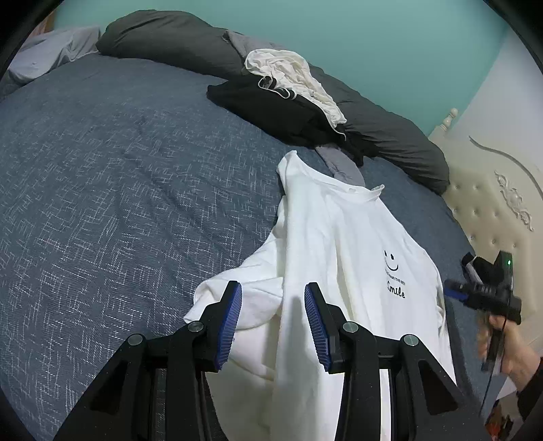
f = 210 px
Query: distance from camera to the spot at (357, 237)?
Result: 25.4 cm or so.
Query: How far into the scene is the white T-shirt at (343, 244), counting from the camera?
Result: It's roughly 23.0 cm from the lens.
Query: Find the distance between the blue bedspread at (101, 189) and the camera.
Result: About 14.6 cm from the camera.
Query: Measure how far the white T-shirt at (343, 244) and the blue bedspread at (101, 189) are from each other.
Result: Just about 26.2 cm.
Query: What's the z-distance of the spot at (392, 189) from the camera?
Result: 54.3 cm or so.
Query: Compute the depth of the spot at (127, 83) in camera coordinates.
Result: That's 29.0 cm.
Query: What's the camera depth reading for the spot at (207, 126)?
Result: 29.7 cm or so.
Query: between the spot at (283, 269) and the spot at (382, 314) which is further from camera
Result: The spot at (382, 314) is the more distant one.
